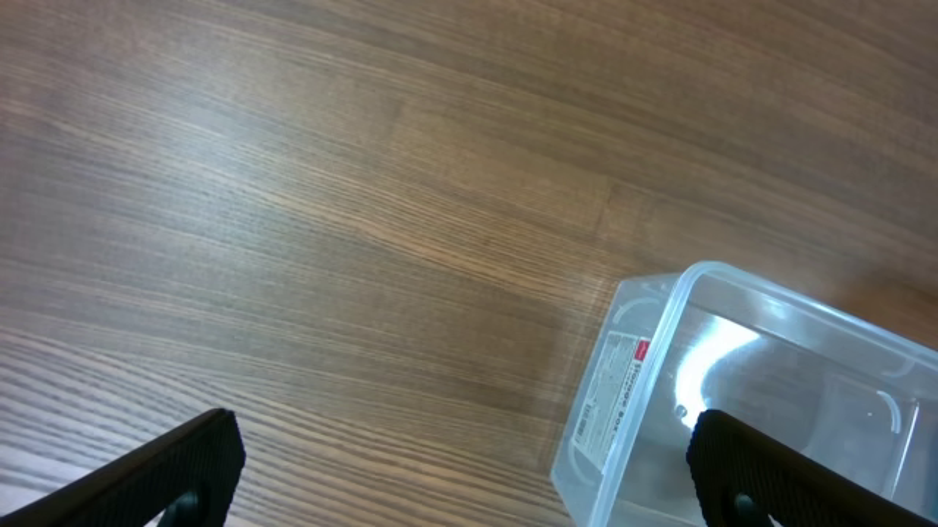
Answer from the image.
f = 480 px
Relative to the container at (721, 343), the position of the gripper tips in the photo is lower.
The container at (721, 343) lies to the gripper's right.
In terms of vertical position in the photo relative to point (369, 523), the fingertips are further up.
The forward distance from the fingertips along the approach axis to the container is 23.0 centimetres.
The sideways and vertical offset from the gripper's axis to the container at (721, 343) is 19.4 centimetres to the right and 14.1 centimetres down.
